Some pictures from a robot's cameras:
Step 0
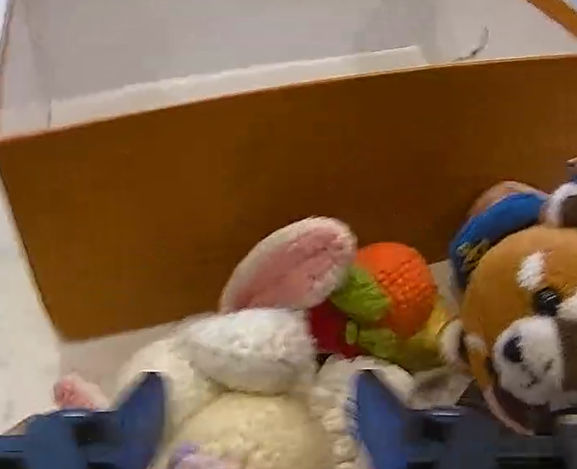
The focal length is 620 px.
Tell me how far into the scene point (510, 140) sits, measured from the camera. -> about 28.2 cm
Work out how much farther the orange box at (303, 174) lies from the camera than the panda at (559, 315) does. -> about 9.5 cm
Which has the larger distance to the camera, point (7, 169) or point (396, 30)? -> point (396, 30)
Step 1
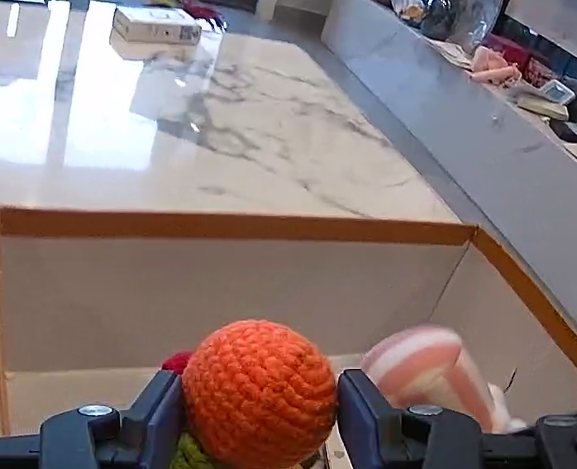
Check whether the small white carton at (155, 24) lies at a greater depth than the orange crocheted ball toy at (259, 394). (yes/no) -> yes
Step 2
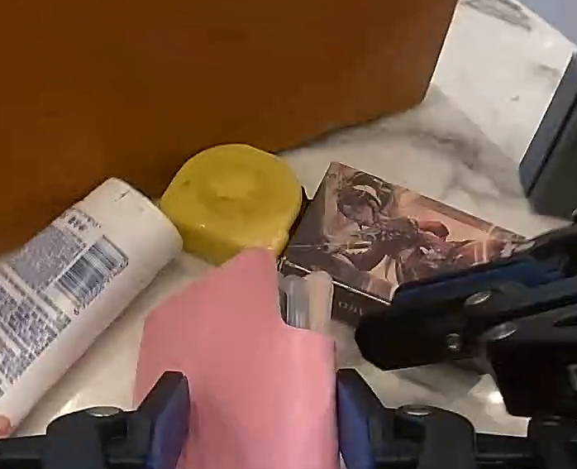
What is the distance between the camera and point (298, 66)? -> about 25.2 cm
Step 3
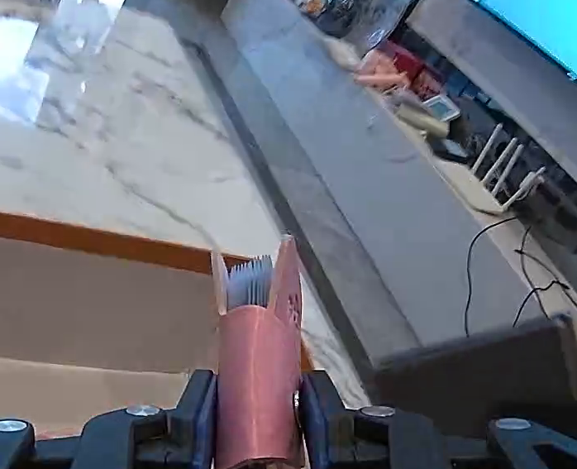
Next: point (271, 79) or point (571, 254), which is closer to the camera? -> point (571, 254)
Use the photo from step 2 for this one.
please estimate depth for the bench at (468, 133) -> about 31.9 cm
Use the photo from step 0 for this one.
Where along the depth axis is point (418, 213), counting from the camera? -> about 29.2 cm
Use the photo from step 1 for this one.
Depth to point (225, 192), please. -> about 57.8 cm
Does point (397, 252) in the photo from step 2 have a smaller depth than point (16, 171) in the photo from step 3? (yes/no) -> yes
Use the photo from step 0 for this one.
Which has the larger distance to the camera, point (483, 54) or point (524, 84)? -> point (483, 54)
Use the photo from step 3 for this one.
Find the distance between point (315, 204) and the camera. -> about 174.9 cm
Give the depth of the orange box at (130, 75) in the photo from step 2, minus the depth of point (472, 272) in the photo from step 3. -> -116.1 cm
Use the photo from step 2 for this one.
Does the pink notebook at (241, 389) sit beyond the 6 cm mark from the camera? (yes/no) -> yes
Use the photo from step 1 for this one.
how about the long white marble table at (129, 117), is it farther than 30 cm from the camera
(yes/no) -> yes
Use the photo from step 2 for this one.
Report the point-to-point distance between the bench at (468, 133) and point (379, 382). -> about 15.8 cm
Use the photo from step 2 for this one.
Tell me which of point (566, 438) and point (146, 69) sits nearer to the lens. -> point (566, 438)
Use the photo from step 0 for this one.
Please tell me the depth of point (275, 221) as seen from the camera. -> about 26.8 cm
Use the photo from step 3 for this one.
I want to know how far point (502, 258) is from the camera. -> about 130.5 cm
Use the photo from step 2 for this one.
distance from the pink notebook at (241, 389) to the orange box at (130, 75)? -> about 12.3 cm
